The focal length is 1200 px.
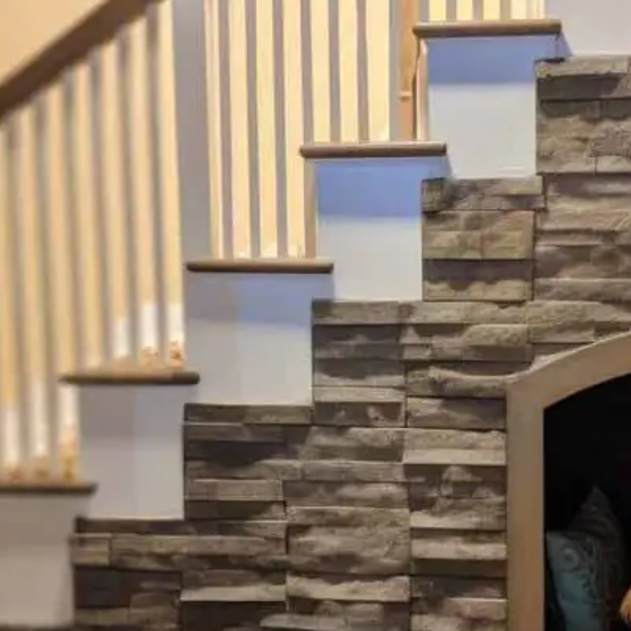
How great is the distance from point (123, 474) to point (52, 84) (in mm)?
664

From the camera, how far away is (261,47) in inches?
97.4

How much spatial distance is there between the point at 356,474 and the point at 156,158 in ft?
2.03

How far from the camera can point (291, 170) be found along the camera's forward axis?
2.48 meters

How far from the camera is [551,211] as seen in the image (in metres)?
1.87

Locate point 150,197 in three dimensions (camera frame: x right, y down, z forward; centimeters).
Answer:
(-28, -20, 204)

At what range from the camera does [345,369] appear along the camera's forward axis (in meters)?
1.97

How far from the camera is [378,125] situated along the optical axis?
2701 millimetres

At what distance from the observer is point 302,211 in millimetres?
2073

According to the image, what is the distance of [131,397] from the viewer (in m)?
2.02

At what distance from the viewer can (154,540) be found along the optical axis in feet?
6.70

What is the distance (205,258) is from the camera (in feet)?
6.54

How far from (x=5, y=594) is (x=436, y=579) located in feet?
2.40

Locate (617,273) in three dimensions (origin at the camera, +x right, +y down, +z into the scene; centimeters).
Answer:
(48, -7, 186)

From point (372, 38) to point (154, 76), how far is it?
0.86m

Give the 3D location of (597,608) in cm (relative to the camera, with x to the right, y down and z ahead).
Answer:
(51, 53, 216)

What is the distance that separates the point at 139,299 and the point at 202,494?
35cm

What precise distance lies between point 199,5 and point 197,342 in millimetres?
557
